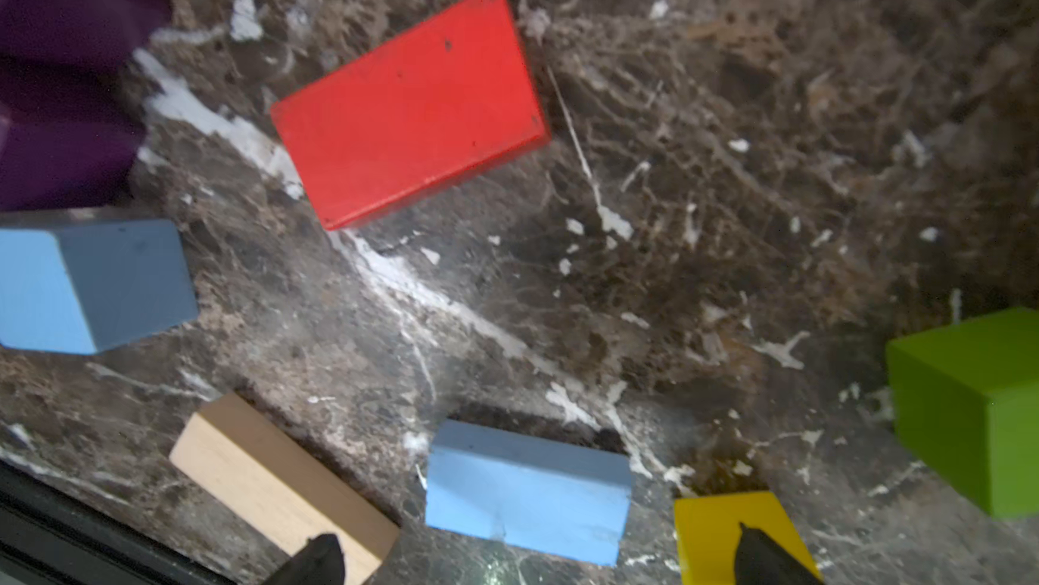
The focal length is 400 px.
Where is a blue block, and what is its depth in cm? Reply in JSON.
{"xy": [530, 492], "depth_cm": 11.8}
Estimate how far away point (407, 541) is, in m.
0.150
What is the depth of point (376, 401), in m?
0.133
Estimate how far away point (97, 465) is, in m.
0.159
